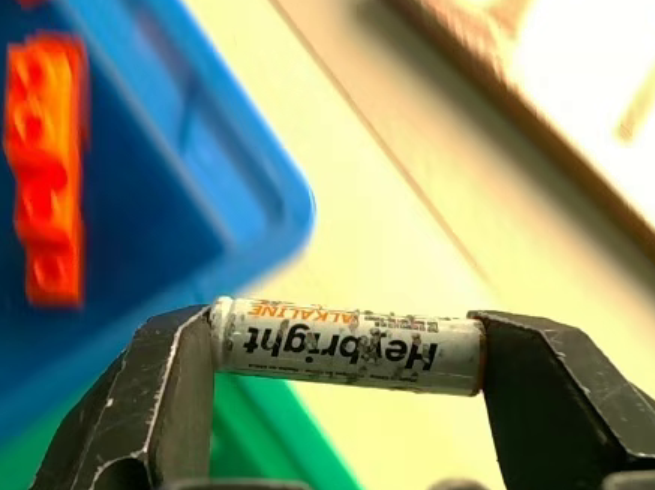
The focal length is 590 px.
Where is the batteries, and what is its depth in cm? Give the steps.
Position in the image: (346, 345)
Edges: (212, 334), (485, 359)
Apparent span = √((485 − 212)² + (359 − 334)²) = 274 px
Real span ≈ 4.7 cm
Depth = focal length × real span / apparent span = 590 × 4.7 / 274 = 10.1 cm
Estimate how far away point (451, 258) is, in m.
0.237
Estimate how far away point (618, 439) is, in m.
0.062
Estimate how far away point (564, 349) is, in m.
0.077
